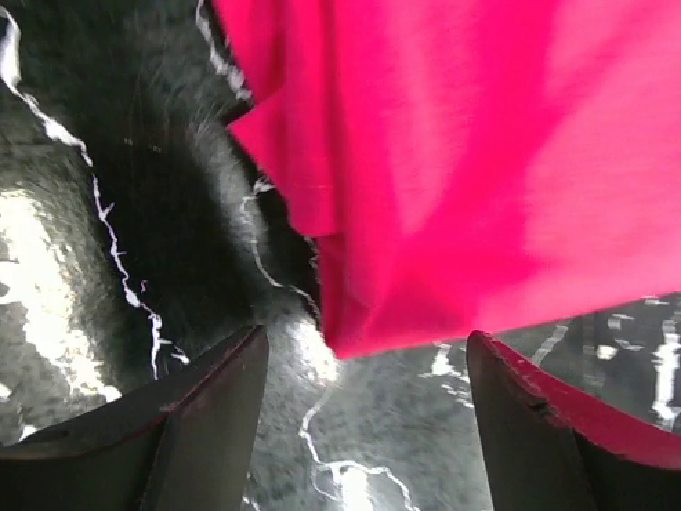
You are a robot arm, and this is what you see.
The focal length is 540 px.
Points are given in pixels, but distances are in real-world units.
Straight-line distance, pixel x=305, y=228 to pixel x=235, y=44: 1.8 inches.
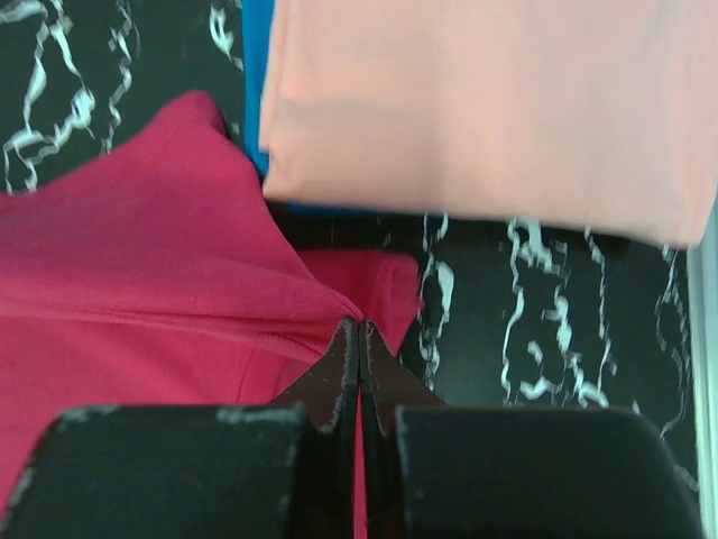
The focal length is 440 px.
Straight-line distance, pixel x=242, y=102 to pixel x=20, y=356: 6.9 inches.
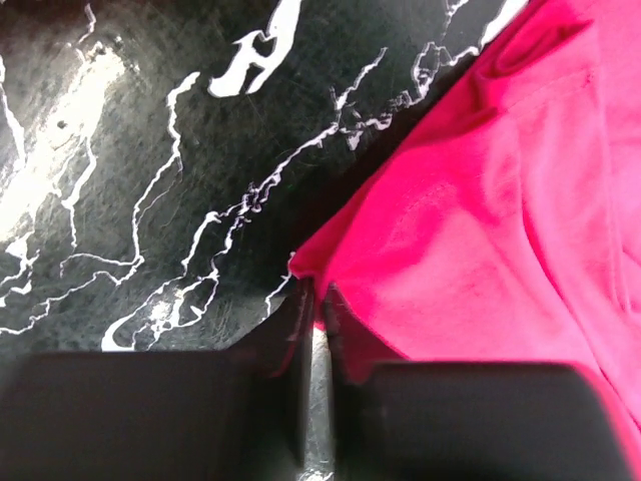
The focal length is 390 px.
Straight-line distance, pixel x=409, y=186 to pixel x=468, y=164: 0.9 inches.
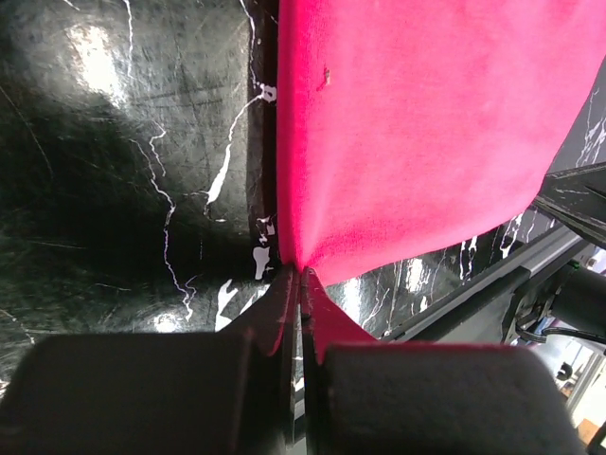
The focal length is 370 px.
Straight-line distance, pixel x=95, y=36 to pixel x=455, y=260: 9.0 inches.
